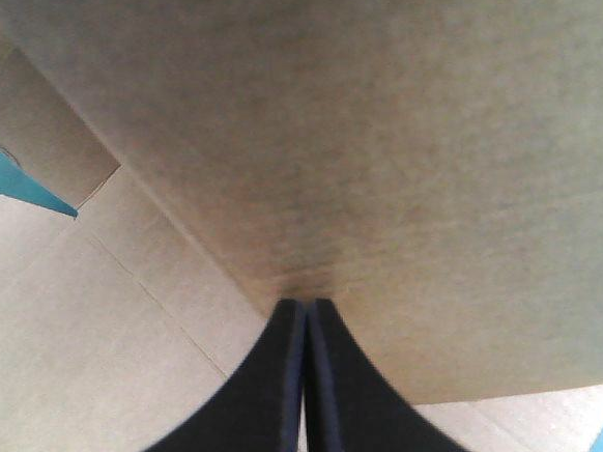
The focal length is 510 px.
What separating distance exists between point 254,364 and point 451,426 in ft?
0.400

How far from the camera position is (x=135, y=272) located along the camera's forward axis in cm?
27.5

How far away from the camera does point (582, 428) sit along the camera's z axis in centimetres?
16.9

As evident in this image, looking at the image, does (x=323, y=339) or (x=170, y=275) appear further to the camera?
(x=170, y=275)

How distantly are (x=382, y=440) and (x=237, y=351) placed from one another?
0.171 metres

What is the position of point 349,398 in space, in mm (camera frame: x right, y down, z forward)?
(7, 26, 79)

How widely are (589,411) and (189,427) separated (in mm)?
151

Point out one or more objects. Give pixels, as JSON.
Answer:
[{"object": "brown panel", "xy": [381, 126]}]

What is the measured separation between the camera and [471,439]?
0.179 m

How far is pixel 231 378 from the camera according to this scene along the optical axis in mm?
84

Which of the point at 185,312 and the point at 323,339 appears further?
the point at 185,312

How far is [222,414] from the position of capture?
7.3 cm

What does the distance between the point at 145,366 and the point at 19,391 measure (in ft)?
0.260

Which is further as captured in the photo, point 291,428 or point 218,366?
point 218,366

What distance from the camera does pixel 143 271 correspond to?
0.273m

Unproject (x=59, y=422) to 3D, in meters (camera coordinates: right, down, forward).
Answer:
(-0.117, 0.094, 0.254)

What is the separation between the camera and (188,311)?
25.1 cm

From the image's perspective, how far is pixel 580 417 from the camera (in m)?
0.171
